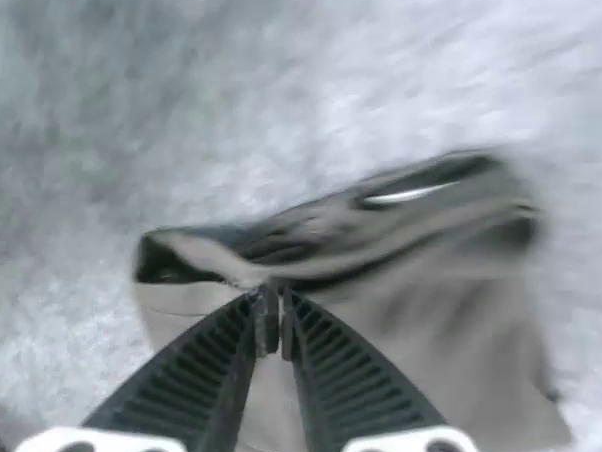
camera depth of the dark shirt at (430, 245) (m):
0.169
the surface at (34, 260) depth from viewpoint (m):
0.195
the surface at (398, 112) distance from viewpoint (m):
0.158
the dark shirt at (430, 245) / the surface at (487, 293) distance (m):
0.034
